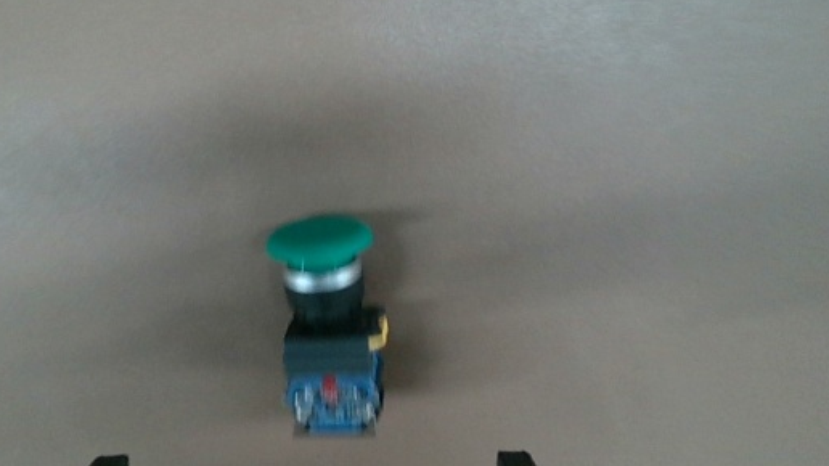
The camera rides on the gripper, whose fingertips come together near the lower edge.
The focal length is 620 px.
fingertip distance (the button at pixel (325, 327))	3 inches
